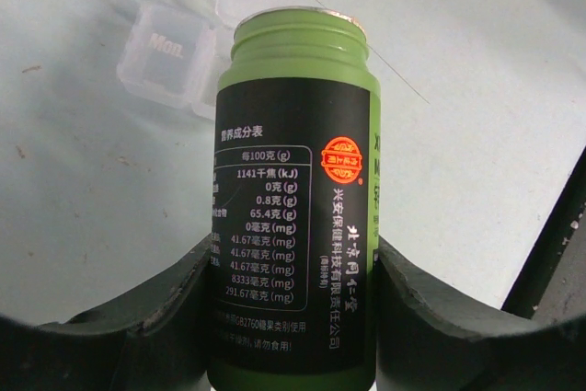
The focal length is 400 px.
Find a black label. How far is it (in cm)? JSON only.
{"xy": [287, 280], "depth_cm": 9.6}
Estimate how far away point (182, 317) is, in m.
0.088
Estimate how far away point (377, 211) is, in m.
0.113
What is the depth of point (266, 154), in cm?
9.9
